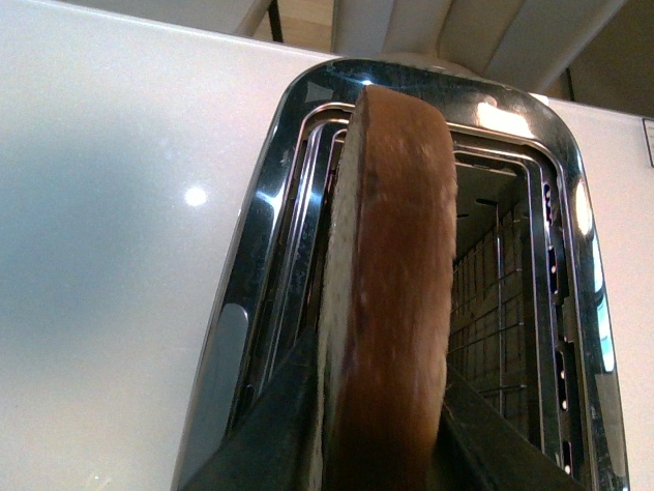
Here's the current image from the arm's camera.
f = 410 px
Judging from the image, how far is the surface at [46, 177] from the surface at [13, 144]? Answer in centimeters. 5.1 cm
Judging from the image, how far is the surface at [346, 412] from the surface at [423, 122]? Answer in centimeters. 5.4 cm
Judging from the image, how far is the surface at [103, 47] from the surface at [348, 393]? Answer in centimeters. 51.4 cm
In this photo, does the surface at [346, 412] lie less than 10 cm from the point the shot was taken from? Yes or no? yes
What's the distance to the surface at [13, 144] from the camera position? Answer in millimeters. 386 mm
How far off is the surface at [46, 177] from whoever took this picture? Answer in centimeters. 37.4 cm
